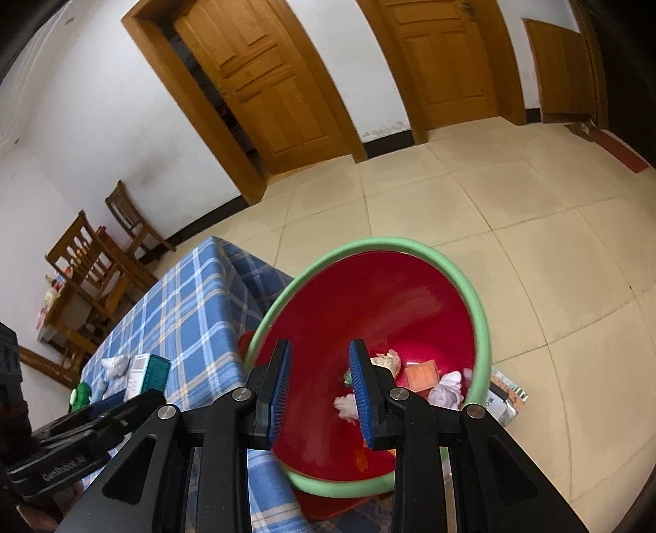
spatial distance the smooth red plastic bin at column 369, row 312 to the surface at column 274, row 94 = 1868 mm
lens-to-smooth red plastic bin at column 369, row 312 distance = 345 mm
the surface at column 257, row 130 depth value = 1786 mm
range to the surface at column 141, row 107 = 1176 mm
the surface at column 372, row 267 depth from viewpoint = 280 mm
